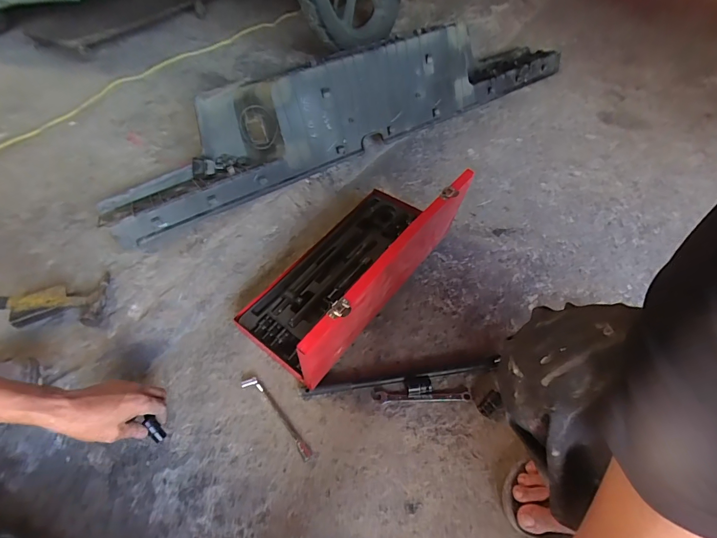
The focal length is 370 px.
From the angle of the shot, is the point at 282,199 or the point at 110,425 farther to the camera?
the point at 282,199

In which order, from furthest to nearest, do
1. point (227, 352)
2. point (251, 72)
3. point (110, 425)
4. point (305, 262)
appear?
1. point (251, 72)
2. point (305, 262)
3. point (227, 352)
4. point (110, 425)

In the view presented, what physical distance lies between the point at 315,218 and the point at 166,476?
0.552 m

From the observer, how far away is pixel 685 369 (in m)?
0.195

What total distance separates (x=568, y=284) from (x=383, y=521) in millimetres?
549

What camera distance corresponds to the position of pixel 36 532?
1.760 ft

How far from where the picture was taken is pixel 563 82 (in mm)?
1294

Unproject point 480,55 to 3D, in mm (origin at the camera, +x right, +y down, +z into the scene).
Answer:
(445, -784, 1363)

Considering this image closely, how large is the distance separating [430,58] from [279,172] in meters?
0.562

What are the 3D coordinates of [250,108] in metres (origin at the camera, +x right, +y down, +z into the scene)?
(-0.237, -0.352, 0.814)

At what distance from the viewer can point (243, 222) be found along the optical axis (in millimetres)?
805

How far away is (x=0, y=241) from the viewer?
0.819m

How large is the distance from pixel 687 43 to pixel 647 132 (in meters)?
0.521

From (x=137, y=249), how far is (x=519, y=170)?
2.976ft

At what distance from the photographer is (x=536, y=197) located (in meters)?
0.900

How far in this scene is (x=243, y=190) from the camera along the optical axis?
0.817m

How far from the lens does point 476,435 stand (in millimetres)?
586

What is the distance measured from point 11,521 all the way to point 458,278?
0.820 metres

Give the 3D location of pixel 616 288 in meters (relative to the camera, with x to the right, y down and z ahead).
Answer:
(0.506, 0.039, 0.729)

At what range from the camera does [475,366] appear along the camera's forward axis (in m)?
0.638

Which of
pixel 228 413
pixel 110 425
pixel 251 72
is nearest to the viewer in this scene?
pixel 110 425
